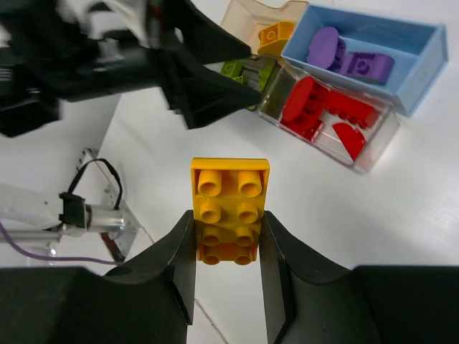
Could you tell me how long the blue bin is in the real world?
7.0 inches
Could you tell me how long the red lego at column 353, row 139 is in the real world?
1.7 inches
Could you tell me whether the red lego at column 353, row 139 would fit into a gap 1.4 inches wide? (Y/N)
Y
